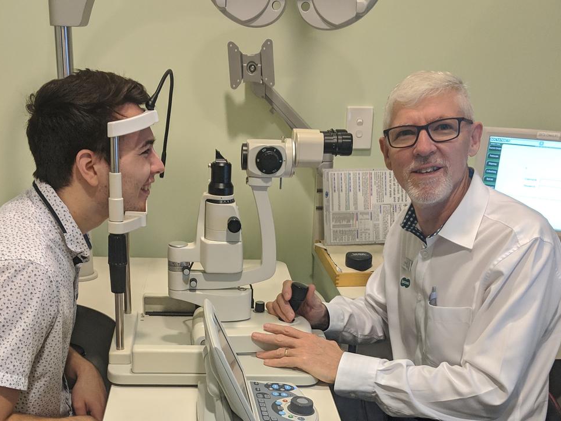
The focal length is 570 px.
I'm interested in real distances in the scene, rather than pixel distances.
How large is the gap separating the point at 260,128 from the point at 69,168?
97 cm

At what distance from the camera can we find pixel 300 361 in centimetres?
124

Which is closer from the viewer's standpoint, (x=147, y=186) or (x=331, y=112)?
(x=147, y=186)

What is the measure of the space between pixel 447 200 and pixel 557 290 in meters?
0.32

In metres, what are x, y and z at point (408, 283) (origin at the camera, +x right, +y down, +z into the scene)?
(0.34, 0.19, 1.53)

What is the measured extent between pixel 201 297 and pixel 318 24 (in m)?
0.77

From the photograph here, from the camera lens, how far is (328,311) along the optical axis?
1.55 metres

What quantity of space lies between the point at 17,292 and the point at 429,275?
942 mm

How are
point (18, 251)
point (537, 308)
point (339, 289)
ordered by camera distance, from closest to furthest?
point (18, 251), point (537, 308), point (339, 289)

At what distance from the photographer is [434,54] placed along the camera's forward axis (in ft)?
6.86

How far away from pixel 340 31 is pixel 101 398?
4.69 ft

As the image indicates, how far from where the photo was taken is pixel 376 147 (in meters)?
2.18

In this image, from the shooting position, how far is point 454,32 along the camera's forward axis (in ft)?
6.82

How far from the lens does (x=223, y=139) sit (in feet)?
6.78

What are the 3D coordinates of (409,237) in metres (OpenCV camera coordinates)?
(0.35, 0.07, 1.58)

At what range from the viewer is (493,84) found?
215 cm

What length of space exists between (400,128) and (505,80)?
97 cm

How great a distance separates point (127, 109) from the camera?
1.23m

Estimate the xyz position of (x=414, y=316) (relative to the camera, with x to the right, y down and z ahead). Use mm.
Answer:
(351, 278, 1513)

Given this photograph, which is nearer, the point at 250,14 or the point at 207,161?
the point at 250,14

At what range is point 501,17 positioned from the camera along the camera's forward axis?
2083 mm

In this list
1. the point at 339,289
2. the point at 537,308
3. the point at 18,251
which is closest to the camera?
the point at 18,251

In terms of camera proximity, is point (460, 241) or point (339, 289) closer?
point (460, 241)
